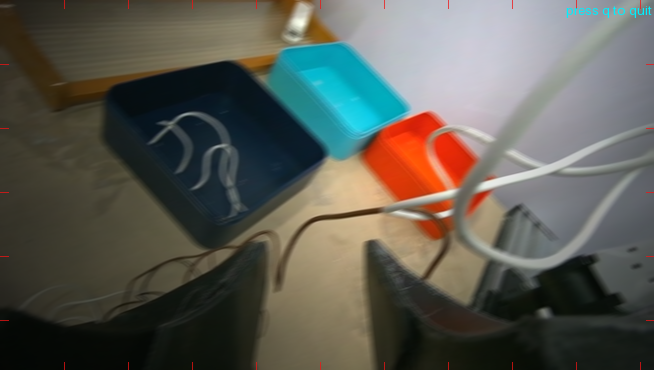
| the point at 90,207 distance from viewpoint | 331 mm |
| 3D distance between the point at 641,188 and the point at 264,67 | 678 mm |
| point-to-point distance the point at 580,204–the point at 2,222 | 840 mm |
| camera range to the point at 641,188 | 609 mm |
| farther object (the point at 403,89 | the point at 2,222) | the point at 403,89 |
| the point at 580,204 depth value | 671 mm |
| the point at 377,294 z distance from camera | 106 mm |
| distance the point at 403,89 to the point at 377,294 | 719 mm |
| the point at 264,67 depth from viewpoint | 568 mm |
